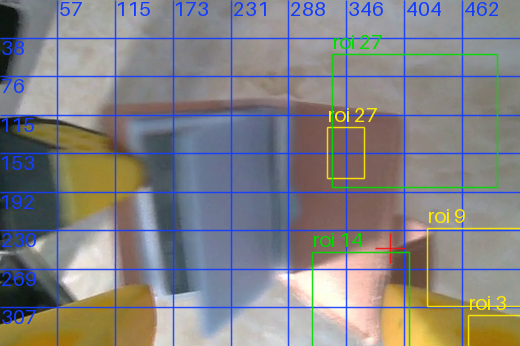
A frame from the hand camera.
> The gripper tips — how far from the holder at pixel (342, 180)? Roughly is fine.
Around 91 millimeters, I'd say.
